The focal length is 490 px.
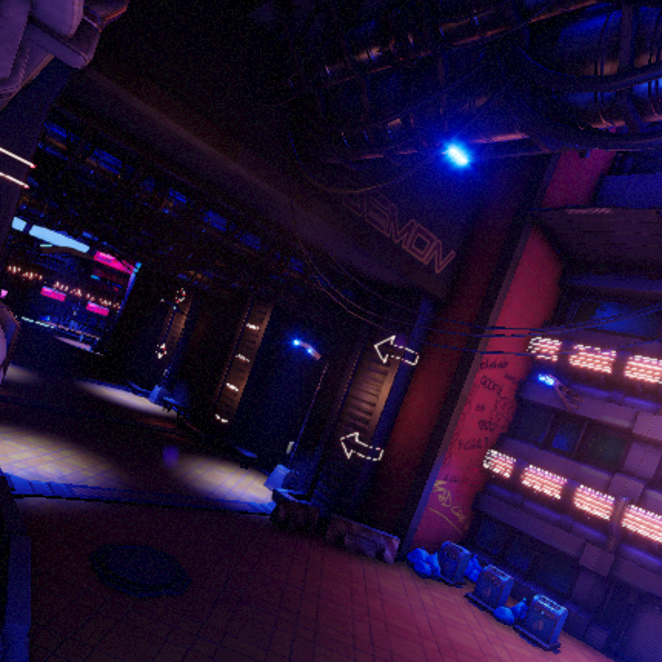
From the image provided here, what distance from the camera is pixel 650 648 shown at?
14.7 meters

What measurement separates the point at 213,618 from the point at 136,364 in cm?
3035

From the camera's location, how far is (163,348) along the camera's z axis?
32172mm

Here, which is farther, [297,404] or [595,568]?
[297,404]

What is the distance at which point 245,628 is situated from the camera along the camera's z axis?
9.02 m

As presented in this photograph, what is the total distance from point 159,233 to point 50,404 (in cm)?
975

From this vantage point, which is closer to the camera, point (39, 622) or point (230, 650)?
point (39, 622)

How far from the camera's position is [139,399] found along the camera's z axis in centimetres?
2857

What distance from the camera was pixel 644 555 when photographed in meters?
15.5

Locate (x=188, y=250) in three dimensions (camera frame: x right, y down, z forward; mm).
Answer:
(-4874, -2627, 16820)

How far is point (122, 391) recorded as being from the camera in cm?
2904

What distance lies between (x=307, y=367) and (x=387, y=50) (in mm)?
14618

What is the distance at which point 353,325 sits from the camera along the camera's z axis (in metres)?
21.5

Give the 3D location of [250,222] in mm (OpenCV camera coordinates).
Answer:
(-2777, -3513, 16908)

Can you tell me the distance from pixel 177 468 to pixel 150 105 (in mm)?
12311

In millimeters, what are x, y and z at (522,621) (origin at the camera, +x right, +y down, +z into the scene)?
(5827, 8918, 14453)

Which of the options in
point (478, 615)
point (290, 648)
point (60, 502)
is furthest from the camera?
point (478, 615)

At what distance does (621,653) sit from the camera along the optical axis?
1510 centimetres

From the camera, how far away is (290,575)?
12.2m

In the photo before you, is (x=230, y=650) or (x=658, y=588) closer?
(x=230, y=650)

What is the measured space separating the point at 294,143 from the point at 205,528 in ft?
35.0

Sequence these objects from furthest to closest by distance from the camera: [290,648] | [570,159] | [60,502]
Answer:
[570,159] > [60,502] > [290,648]

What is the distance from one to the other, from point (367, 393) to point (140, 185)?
1054 cm
